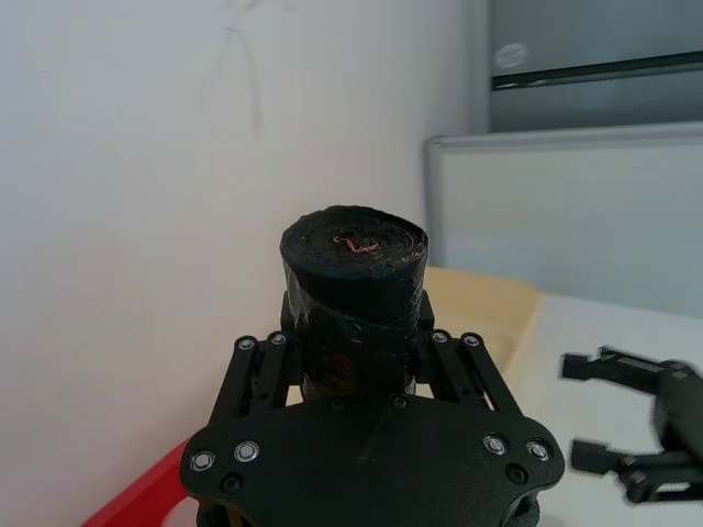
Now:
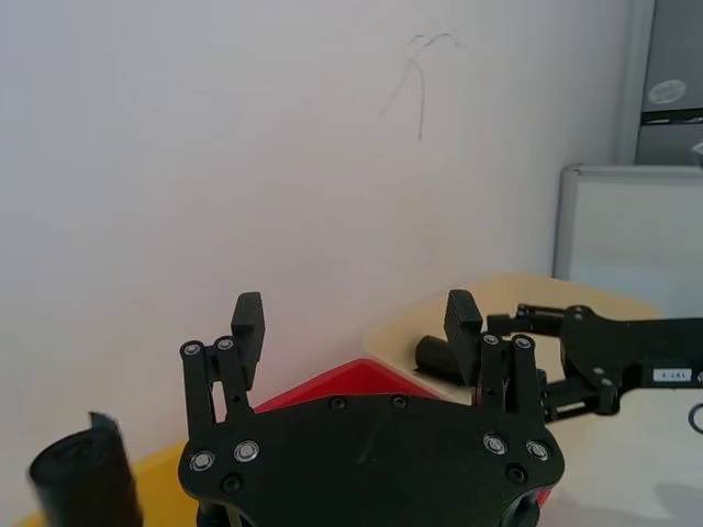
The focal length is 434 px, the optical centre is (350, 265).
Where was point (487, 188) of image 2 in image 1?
[351, 171]
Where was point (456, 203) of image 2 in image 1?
[319, 193]
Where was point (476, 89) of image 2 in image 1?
[322, 61]
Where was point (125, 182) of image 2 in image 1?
out of view
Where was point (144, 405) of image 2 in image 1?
out of view
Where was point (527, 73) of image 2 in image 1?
[377, 40]
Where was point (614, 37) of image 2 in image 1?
[458, 2]
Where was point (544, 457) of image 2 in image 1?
on the gripper
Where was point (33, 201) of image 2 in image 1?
out of view
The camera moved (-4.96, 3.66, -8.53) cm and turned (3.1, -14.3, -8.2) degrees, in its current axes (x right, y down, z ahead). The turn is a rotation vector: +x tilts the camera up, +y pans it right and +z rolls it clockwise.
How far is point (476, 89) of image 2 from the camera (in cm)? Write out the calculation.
Match in image 1: (322, 61)
Lens distortion: small
With the camera's turn undone = (322, 61) rotated by (-3.1, 14.3, 8.2) degrees = (458, 91)
Parallax in x = 458 - 476 = -18 px
Pixels from centre = 458 - 350 = 108 px
Depth = (focal length * move right - pixels from centre * move ahead) / parallax = (434 * (-4.96) - 108 * (-8.53)) / (-18) = (-2152.64 - (-921.24)) / (-18) = -1231.4 / (-18) = 68.4 cm
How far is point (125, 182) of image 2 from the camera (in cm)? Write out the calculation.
Match in image 1: out of view, so can't triangulate
Depth by eye ~ 38.6 cm
